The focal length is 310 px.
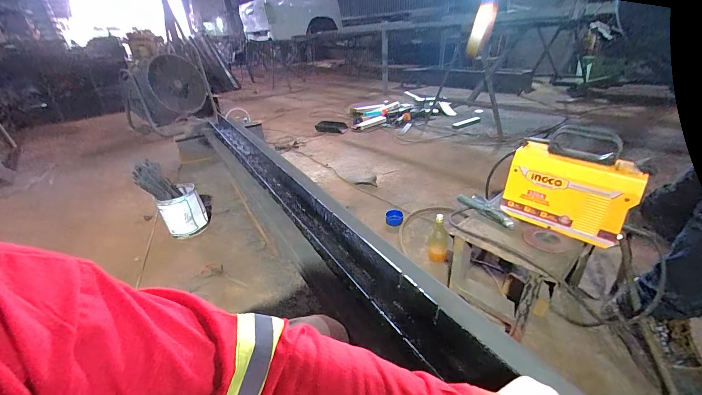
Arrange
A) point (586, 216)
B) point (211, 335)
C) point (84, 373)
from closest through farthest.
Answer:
point (84, 373)
point (211, 335)
point (586, 216)

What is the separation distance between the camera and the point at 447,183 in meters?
1.643

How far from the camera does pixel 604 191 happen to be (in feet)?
2.119

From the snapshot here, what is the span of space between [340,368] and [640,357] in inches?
33.19

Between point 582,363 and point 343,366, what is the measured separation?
2.530 ft

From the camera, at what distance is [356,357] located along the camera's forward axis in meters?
0.299

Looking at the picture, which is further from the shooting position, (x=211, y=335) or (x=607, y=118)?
(x=607, y=118)

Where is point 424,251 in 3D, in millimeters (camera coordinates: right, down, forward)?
(275, 203, 1145)

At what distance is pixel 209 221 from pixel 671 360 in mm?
1590

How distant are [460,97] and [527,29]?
2.097 ft

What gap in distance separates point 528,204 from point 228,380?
769 mm

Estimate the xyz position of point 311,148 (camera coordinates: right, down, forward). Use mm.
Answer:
(-290, -366, 2266)

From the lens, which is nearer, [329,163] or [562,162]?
[562,162]

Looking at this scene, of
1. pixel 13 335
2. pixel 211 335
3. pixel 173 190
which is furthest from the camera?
pixel 173 190

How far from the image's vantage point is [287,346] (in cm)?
29.0

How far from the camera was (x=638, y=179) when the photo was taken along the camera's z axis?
0.611 m

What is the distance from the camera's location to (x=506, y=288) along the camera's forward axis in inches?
37.27

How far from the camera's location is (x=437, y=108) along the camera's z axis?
8.925 ft

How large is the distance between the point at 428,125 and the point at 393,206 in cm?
120.9

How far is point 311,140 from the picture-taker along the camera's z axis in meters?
2.375

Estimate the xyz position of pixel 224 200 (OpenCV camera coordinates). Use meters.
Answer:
(-0.703, 0.017, 1.702)

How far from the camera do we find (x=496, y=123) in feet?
7.532

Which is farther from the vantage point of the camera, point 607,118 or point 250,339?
point 607,118
